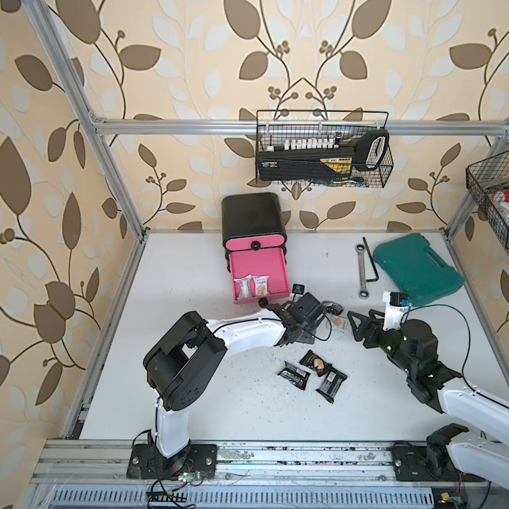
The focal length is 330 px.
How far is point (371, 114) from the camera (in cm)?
92.2
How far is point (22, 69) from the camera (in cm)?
70.2
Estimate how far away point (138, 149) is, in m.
1.009
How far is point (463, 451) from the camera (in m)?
0.605
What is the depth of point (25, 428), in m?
0.719
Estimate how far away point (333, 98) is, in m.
0.885
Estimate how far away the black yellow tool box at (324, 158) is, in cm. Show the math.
Edges: (322, 137), (326, 180)
Physical span: about 10.9 cm
Span in the image = sqrt((326 - 322)^2 + (180 - 137)^2) = 43 px
Distance from the camera = focal length * physical span / span in the image = 330 * 10.9 / 43 = 83.7 cm
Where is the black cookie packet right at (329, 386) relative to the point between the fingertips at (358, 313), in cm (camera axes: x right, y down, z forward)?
-7.6, 19.2, 0.2
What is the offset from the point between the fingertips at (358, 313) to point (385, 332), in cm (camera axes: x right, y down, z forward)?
3.7, 2.9, -9.9
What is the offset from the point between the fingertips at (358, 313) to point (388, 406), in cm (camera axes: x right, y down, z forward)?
7.5, 23.9, -1.0
